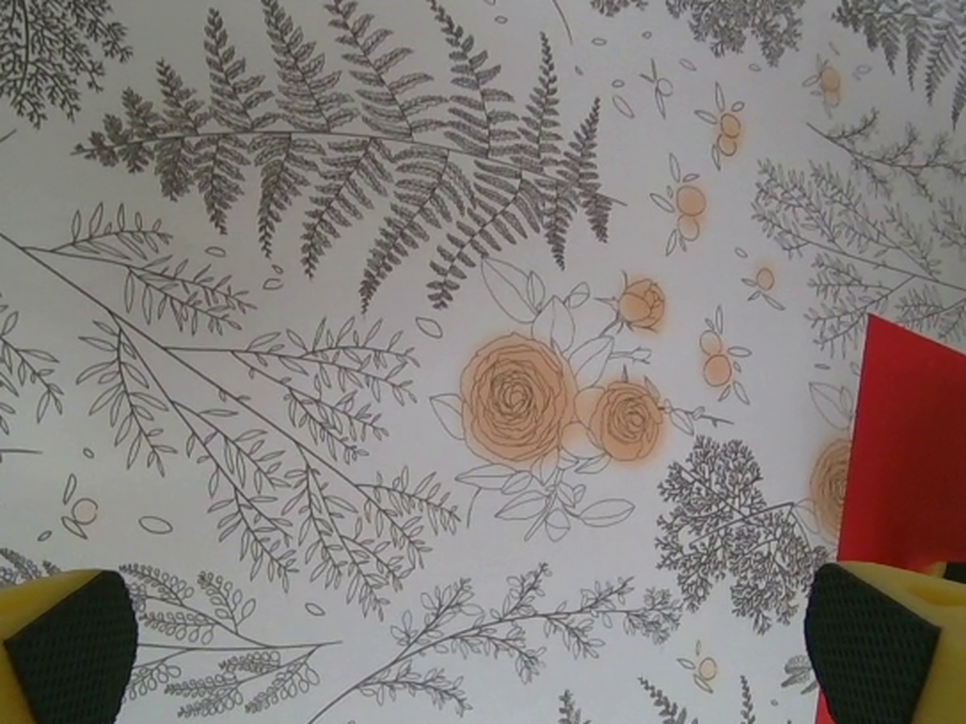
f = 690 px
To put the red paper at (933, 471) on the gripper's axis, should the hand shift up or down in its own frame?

down

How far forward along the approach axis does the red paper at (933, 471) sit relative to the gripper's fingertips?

16 centimeters

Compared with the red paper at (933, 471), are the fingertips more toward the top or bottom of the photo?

bottom

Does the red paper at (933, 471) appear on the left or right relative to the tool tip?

right

